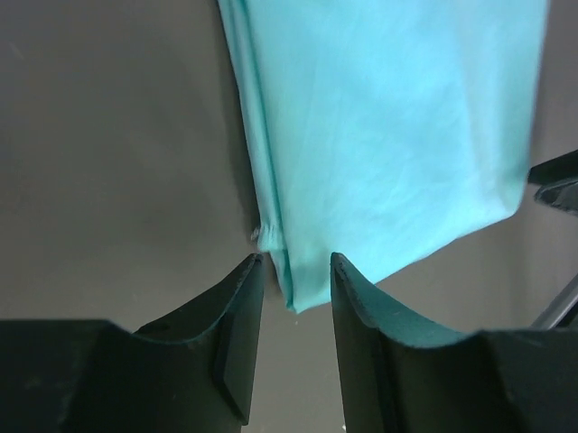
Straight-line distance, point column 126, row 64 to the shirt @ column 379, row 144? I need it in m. ~0.131m
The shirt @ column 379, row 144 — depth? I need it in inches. ~7.8in
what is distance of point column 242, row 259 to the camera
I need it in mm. ~199mm
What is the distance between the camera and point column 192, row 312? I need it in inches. ~3.3in
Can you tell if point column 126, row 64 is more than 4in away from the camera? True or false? true
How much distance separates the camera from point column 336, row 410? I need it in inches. ~10.8in
